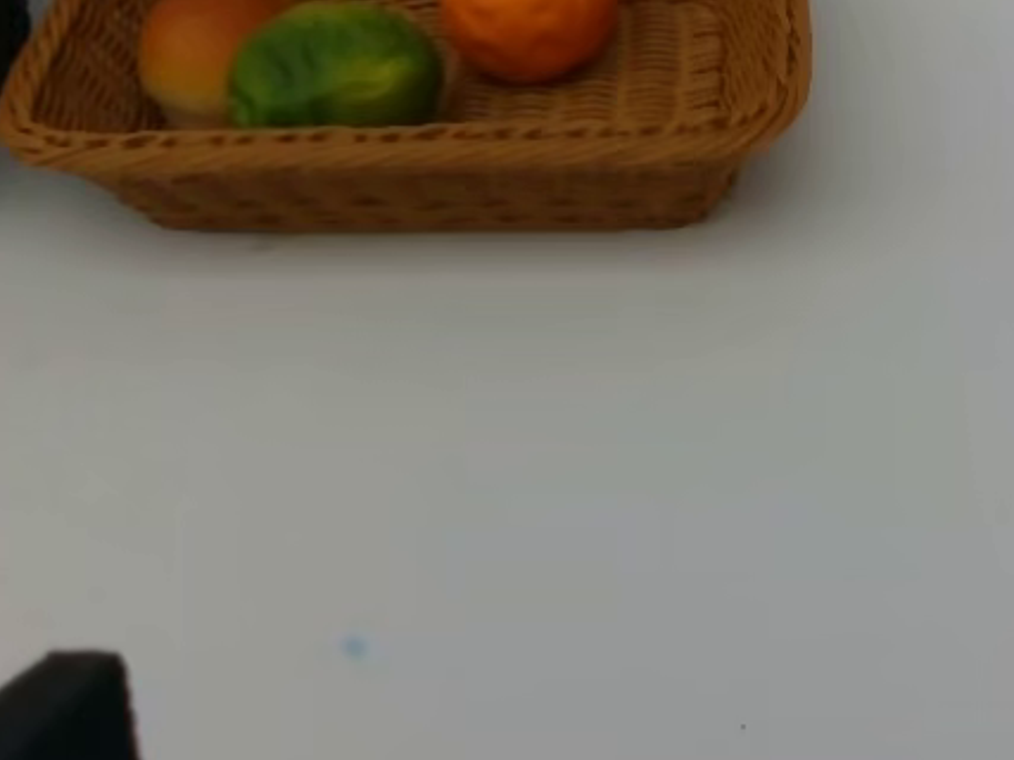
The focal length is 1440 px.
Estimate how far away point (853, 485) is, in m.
0.465
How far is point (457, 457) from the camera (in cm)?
48.4
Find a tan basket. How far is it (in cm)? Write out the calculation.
Position in the image: (428, 160)
Endpoints: (14, 63), (809, 34)
Size in pixels = sqrt((809 - 14)^2 + (63 - 34)^2) = 796 px
Real size: about 28.8 cm
Depth = focal length * real size / size in pixels = 1440 * 28.8 / 796 = 52.1 cm
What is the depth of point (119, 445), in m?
0.498
